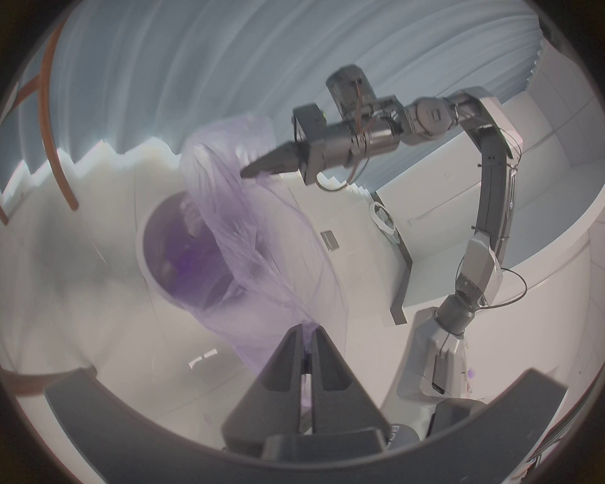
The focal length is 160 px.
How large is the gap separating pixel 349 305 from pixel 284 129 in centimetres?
89.2

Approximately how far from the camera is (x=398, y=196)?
1768 mm

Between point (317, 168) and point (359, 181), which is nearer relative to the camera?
point (317, 168)

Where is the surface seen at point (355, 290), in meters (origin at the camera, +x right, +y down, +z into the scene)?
(0.302, 0.271, 0.885)

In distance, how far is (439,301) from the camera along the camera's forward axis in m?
0.86

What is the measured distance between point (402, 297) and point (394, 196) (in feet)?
4.06

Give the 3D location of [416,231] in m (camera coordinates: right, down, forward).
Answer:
(1.393, -0.139, 1.743)

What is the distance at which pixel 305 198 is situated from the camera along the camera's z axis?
3.031ft

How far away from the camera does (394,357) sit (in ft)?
2.91

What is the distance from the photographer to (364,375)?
65.3cm

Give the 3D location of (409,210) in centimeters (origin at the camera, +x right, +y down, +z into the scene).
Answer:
(128.9, -38.3, 173.0)

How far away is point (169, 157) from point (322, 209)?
82.7 centimetres

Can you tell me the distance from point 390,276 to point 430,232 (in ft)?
3.05

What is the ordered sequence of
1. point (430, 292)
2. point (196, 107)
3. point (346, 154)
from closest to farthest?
point (346, 154) < point (196, 107) < point (430, 292)

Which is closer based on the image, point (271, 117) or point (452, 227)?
point (271, 117)

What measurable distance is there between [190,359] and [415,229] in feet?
7.36

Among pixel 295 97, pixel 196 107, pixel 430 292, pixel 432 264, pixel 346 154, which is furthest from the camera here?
pixel 432 264

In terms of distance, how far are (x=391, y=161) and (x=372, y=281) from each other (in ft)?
3.61

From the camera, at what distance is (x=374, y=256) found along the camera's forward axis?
1252 mm

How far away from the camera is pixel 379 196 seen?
1.91 meters

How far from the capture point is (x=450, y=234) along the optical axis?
1.52 meters

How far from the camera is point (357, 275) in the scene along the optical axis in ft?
3.13
